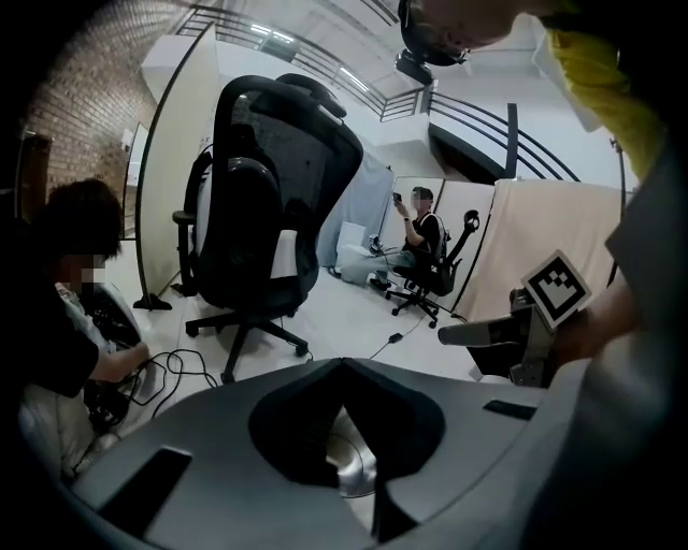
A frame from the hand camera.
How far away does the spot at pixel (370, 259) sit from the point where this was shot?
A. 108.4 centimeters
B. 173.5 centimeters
B.
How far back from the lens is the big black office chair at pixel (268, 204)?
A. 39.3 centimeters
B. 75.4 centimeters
A.
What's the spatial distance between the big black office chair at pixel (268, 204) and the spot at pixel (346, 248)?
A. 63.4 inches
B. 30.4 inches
A.
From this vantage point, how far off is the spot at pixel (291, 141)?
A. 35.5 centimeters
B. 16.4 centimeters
A.
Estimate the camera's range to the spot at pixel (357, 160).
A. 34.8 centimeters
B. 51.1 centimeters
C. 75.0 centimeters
B.
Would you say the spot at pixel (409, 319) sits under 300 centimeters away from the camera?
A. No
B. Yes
B.
